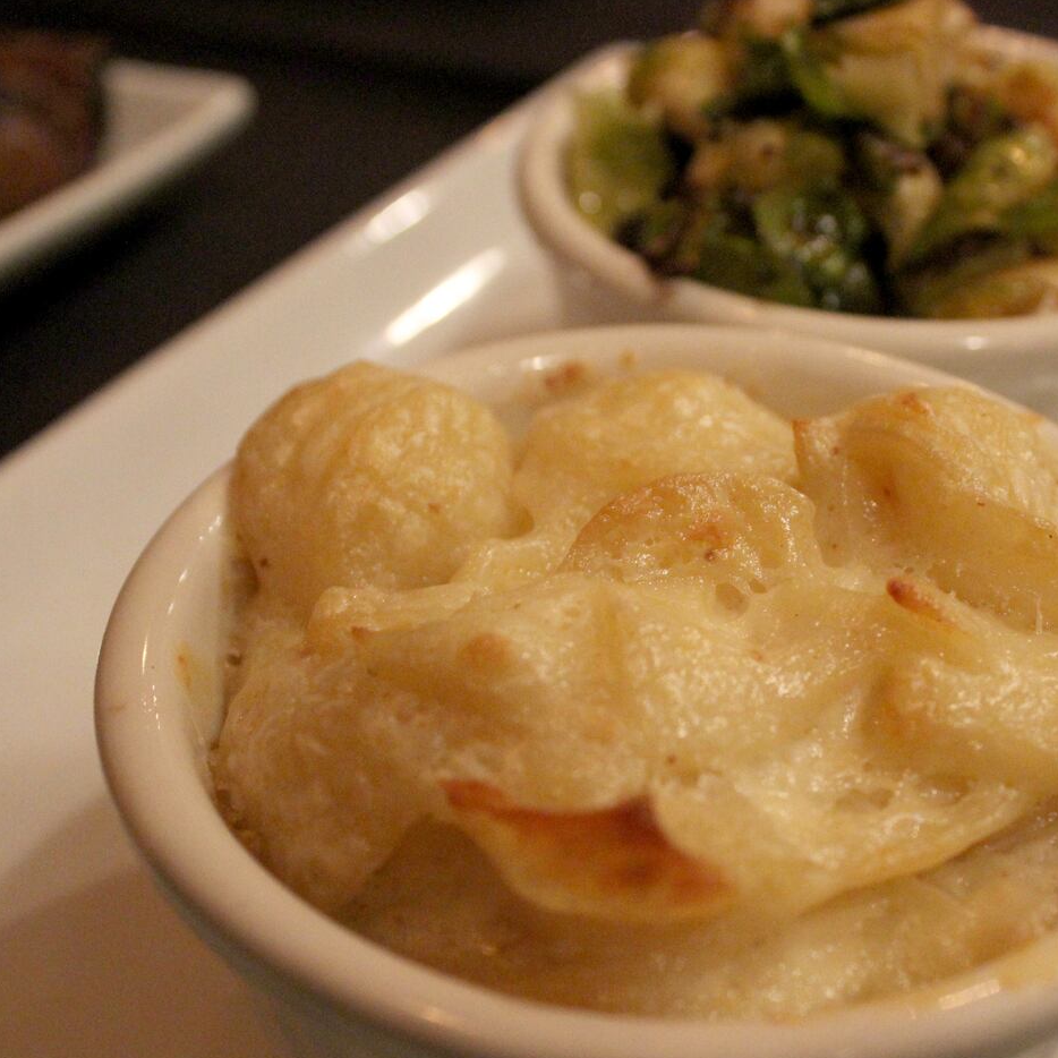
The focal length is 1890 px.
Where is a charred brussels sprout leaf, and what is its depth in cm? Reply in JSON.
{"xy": [615, 160], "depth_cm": 25.1}
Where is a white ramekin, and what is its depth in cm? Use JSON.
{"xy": [1007, 353], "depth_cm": 21.6}
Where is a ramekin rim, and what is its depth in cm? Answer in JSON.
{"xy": [521, 1023], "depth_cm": 13.8}
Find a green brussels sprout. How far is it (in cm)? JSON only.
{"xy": [1004, 287], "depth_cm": 22.5}
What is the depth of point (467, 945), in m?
0.15
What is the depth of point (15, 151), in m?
0.29
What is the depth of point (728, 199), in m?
0.23
